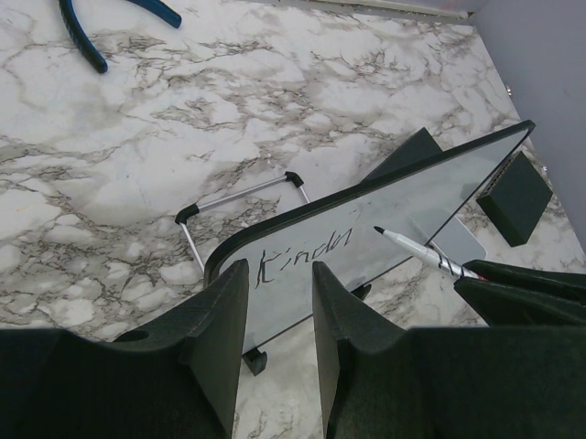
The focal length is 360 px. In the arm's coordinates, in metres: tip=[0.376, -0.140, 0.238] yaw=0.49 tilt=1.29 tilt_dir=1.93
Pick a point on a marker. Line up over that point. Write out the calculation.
Marker: pixel (424, 253)
Spot straight below the gripper: (188, 324)
Error right in the image: about 0.109 m
Error up in the image: about 0.029 m
Image right, in the arm's axes = (cos(yaw), sin(yaw)) = (cos(0.49), sin(0.49)) = (0.882, 0.471)
Image up, in the arm's axes = (-sin(yaw), cos(yaw)) = (-0.471, 0.882)
Move = error right * image right + error up * image up = 0.109 * (0.882, 0.471) + 0.029 * (-0.471, 0.882) = (0.082, 0.077) m
New position = tip + move = (0.376, -0.140) + (0.082, 0.077) = (0.458, -0.063) m
Length of the move = sqrt(0.082^2 + 0.077^2) = 0.112 m
Already lined up (within 0.02 m)? 0.112 >= 0.02, so no
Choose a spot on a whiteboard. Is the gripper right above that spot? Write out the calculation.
Whiteboard: pixel (414, 200)
Spot straight below the gripper: (188, 324)
Error right in the image: about 0.133 m
Error up in the image: about 0.082 m
Image right, in the arm's axes = (cos(yaw), sin(yaw)) = (cos(0.49), sin(0.49)) = (0.882, 0.471)
Image up, in the arm's axes = (-sin(yaw), cos(yaw)) = (-0.471, 0.882)
Move = error right * image right + error up * image up = 0.133 * (0.882, 0.471) + 0.082 * (-0.471, 0.882) = (0.079, 0.135) m
New position = tip + move = (0.376, -0.140) + (0.079, 0.135) = (0.455, -0.005) m
Length of the move = sqrt(0.079^2 + 0.135^2) = 0.156 m
Lined up (within 0.02 m)? 0.156 >= 0.02, so no
